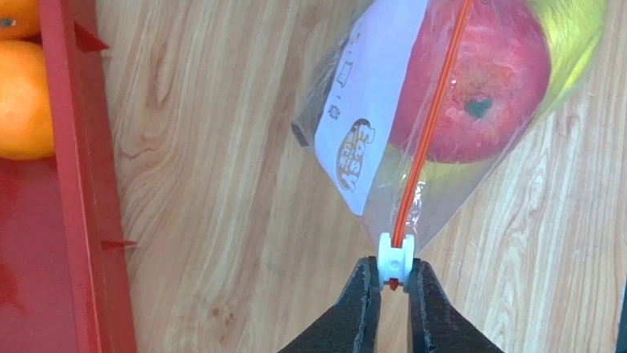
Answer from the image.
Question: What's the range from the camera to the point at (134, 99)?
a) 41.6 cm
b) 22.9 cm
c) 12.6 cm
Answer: a

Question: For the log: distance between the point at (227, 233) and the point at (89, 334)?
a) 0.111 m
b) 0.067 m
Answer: a

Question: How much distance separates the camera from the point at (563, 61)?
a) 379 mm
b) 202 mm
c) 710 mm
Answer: b

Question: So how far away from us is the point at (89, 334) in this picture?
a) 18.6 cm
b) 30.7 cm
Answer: b

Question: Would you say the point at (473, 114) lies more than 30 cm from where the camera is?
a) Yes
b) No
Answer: b

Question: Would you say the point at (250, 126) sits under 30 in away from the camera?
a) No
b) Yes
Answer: b

